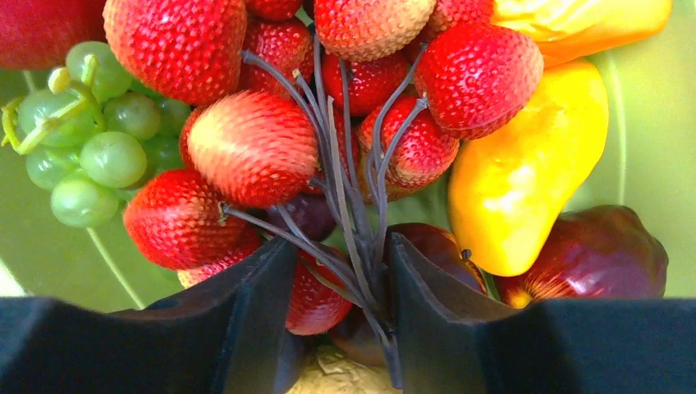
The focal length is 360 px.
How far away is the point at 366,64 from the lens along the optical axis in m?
0.127

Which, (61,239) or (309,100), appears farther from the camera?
(61,239)

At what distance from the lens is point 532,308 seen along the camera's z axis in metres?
0.038

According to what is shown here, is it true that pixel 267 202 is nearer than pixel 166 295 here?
Yes

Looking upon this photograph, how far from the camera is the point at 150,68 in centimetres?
9.8

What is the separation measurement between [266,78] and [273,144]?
3.2cm

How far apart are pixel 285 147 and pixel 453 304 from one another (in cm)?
5.9

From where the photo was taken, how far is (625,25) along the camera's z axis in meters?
0.141

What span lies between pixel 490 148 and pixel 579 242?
6.5 centimetres

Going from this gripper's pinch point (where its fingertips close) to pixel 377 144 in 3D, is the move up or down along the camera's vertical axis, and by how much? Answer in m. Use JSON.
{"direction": "up", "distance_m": 0.037}

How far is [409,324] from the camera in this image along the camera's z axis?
9.8 centimetres

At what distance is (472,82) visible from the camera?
113mm

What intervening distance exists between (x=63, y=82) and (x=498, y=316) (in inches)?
5.25

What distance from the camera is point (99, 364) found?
0.042 metres

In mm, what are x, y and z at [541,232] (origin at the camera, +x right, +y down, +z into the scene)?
(90, 18, 171)

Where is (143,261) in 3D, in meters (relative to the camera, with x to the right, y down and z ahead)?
(-0.106, 0.033, 0.178)

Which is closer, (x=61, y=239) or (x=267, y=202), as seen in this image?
(x=267, y=202)

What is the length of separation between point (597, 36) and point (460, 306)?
0.450 ft

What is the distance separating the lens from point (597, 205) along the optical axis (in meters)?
0.198

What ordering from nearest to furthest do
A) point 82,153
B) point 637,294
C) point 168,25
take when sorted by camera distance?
point 168,25 → point 82,153 → point 637,294

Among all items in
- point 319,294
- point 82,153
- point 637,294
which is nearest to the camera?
point 82,153

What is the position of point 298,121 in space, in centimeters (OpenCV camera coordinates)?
(-1.6, -2.2, 10.4)

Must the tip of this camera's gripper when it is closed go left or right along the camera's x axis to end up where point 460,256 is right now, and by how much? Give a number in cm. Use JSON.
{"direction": "right", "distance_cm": 5.6}

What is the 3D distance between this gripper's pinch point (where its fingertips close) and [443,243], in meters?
0.052

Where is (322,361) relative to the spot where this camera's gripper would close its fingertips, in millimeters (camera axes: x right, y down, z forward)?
(-11, 68, 36)

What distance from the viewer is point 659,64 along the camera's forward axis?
0.156 m
